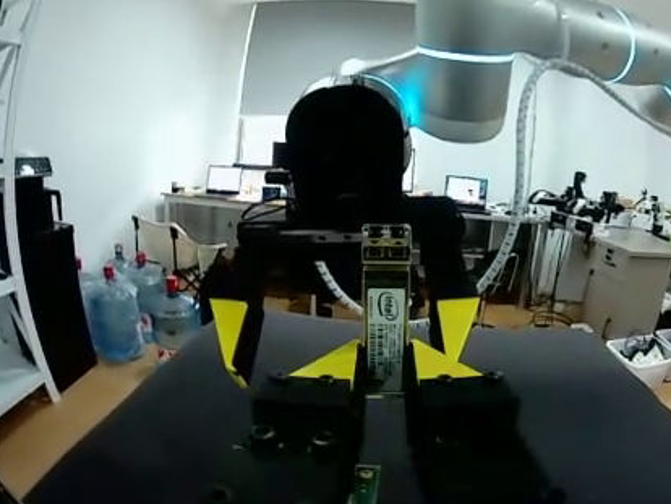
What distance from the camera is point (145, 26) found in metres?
1.760

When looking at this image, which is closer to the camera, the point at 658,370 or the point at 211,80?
the point at 658,370

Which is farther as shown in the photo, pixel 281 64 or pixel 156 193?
pixel 281 64

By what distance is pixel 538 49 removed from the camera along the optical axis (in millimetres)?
235

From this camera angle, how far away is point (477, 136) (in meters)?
0.294

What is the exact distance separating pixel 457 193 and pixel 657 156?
2117mm

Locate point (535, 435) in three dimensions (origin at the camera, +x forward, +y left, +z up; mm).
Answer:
(295, -212, -215)

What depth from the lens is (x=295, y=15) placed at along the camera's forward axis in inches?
104.01

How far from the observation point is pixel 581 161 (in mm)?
2363

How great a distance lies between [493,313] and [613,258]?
1.109 meters

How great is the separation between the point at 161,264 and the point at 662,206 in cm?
376.6

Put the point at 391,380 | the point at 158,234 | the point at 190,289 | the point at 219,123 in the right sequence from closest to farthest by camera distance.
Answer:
the point at 391,380 → the point at 158,234 → the point at 190,289 → the point at 219,123

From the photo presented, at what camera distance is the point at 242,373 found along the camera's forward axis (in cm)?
14.5

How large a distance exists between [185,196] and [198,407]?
2.408m

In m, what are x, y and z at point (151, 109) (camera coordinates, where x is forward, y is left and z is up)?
(2.133, 1.423, 1.005)

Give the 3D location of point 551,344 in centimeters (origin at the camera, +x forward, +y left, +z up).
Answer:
(48.4, -36.1, -17.0)

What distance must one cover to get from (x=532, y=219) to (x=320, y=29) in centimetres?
245.6

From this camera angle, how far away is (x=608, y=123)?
7.241 feet

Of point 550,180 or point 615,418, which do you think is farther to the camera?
point 550,180

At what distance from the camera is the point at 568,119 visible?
232.6 centimetres

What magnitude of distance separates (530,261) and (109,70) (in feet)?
10.771

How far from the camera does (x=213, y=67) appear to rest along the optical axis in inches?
108.89

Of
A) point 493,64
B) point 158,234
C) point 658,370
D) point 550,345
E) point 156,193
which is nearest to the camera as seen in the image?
point 493,64
